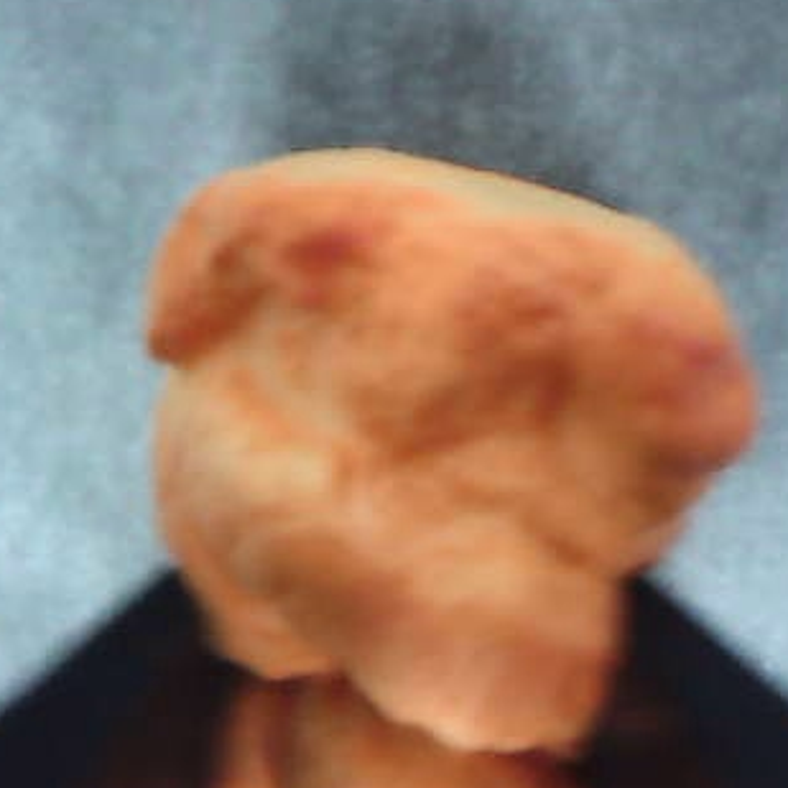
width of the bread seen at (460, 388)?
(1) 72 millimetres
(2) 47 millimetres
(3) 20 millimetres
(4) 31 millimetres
(2) 47 millimetres
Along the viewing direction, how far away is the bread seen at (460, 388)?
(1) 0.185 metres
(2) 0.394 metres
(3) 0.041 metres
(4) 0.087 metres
(4) 0.087 metres
